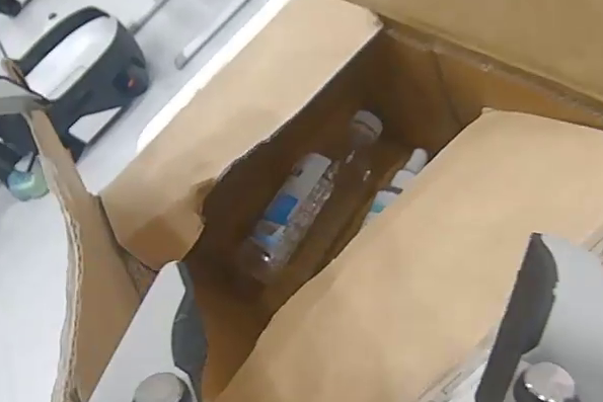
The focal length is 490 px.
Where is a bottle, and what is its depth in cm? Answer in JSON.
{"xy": [313, 180], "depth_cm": 40.5}
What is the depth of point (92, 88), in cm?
187.7
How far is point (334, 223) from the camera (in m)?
0.422
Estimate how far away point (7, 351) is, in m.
1.673
